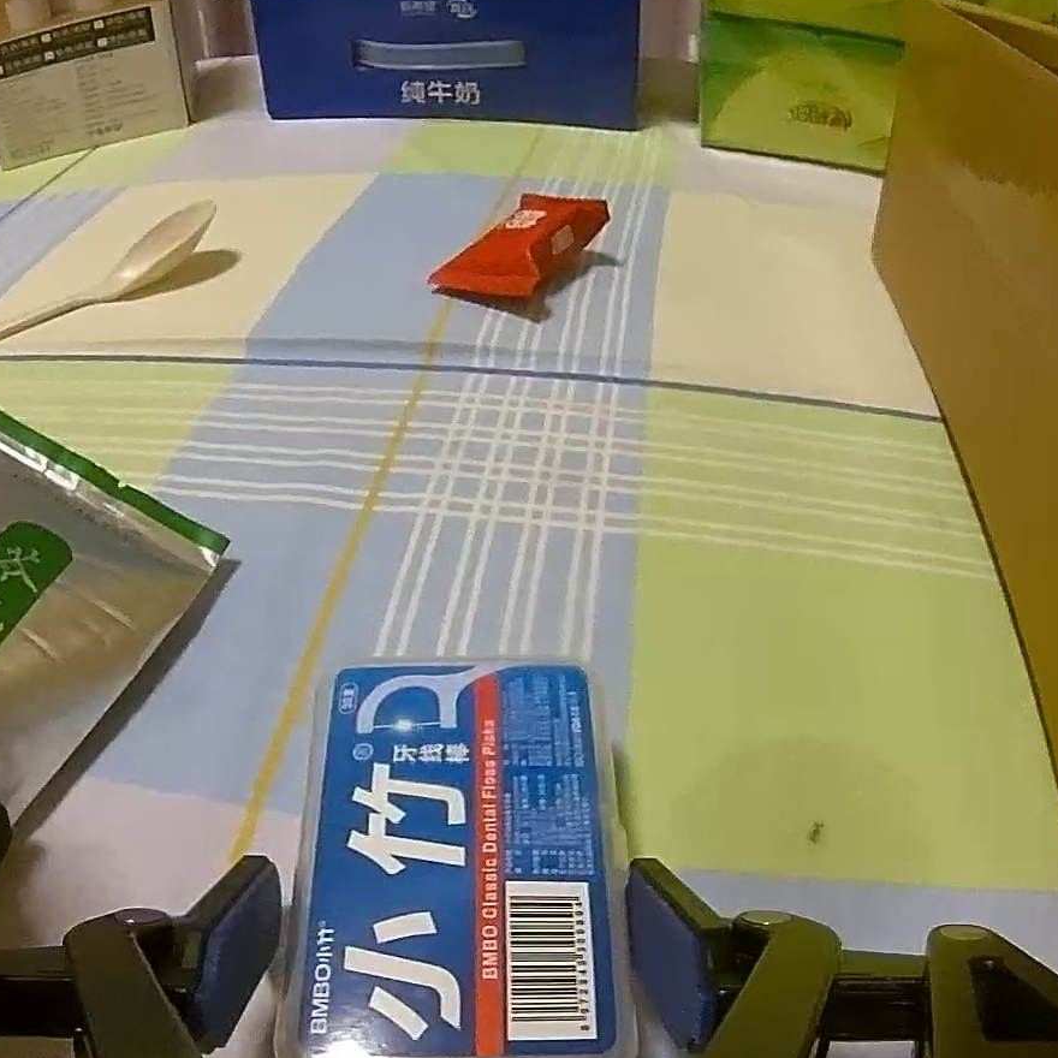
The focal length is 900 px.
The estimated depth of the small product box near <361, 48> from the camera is 43.2 centimeters.
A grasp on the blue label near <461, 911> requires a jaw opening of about 4.3 centimeters.
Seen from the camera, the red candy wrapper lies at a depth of 30.1 centimeters.
